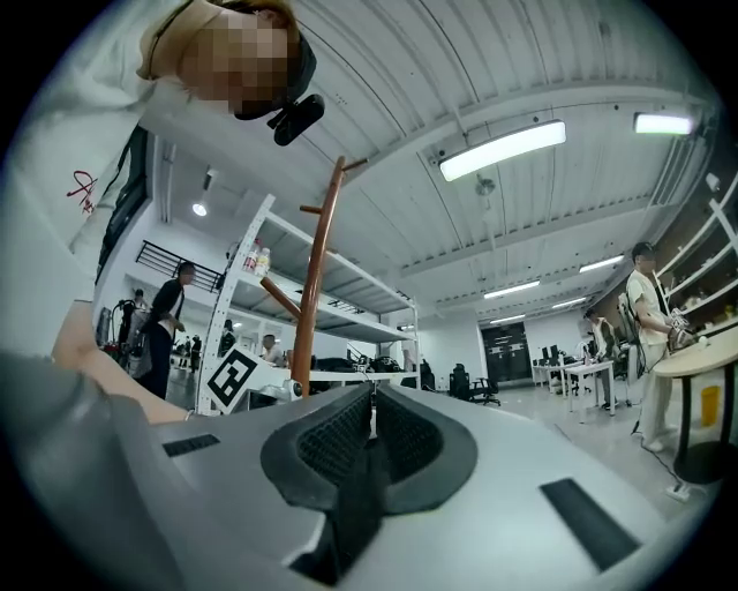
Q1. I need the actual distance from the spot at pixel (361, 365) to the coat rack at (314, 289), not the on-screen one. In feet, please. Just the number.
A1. 3.8

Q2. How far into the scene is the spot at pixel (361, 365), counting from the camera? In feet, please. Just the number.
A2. 4.3

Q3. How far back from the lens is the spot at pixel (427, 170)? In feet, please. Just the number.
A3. 5.1

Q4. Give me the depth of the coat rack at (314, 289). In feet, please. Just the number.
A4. 1.0

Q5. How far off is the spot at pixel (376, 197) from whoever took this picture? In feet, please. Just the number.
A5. 6.3

